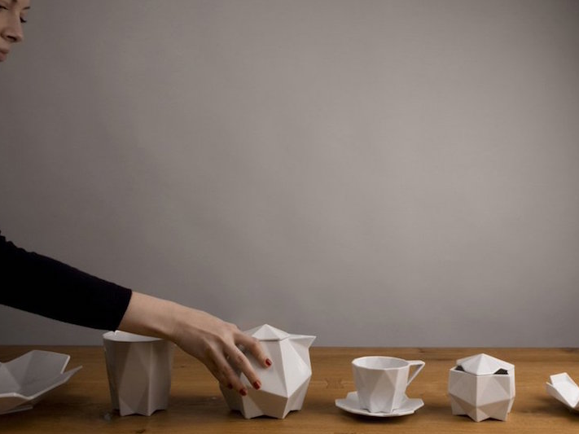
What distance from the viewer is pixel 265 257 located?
1.79 metres

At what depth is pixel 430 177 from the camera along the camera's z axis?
1778 mm

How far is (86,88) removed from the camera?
1.77 metres

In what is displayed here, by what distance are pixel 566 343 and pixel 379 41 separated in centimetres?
91

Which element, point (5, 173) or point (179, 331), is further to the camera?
point (5, 173)

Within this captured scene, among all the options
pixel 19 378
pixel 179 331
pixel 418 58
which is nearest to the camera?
pixel 179 331

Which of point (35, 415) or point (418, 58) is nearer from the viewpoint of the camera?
point (35, 415)

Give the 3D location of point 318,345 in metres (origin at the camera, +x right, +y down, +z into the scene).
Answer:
(0.07, 0.33, 1.81)

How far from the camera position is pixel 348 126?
1771mm

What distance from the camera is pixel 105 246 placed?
1790 millimetres

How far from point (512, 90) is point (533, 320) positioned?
1.92 feet

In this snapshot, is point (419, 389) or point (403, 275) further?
point (403, 275)

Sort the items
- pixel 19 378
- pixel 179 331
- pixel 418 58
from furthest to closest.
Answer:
1. pixel 418 58
2. pixel 19 378
3. pixel 179 331

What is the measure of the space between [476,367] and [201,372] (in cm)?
53

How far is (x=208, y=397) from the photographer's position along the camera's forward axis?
1108 millimetres

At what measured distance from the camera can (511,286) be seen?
70.5 inches

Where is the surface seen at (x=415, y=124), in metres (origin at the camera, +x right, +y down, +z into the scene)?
(0.32, -0.23, 1.77)

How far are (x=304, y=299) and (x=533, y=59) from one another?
0.83m

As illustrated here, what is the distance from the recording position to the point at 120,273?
5.87 ft

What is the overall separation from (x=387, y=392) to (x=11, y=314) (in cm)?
120

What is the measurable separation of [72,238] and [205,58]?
56 cm

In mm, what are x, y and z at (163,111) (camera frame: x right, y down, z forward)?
(-315, -264, 1773)

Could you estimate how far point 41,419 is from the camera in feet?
3.23
